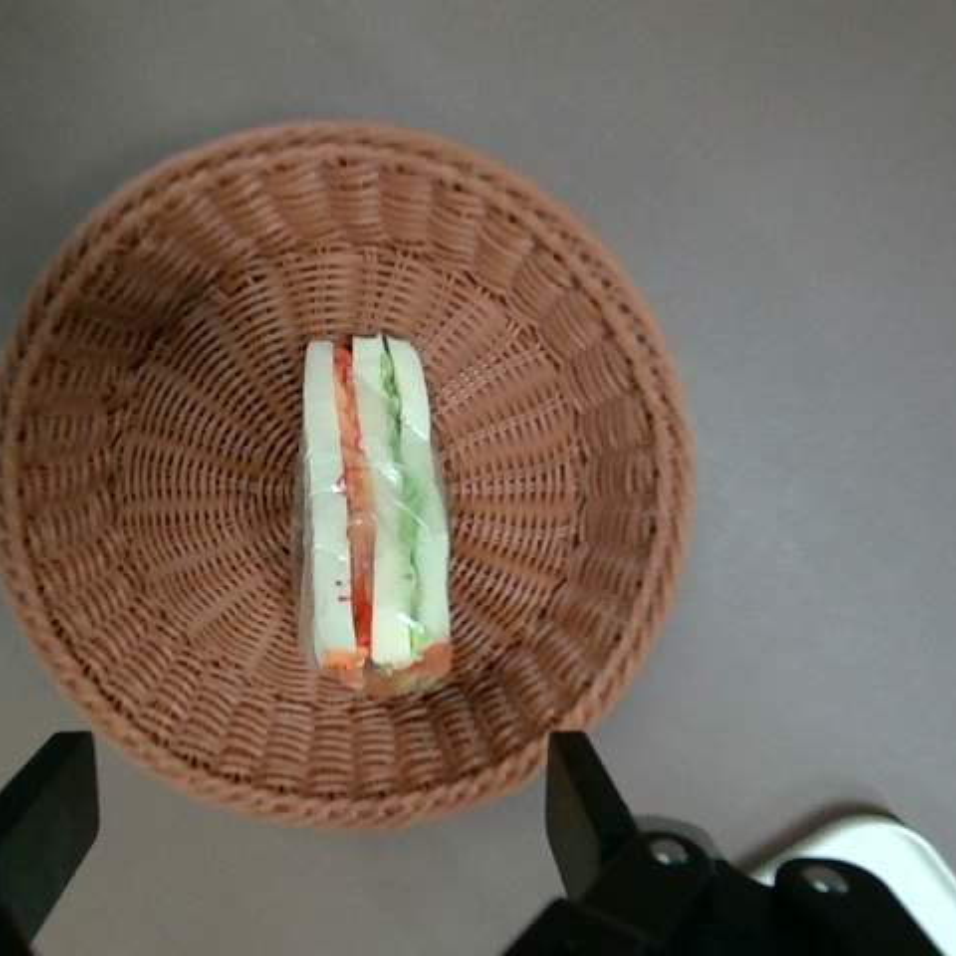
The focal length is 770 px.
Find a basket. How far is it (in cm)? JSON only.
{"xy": [154, 399], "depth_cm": 35.3}
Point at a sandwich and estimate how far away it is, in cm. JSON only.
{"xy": [371, 508], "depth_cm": 27.1}
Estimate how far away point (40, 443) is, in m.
0.327
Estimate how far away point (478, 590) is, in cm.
35.6
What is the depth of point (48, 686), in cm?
39.3
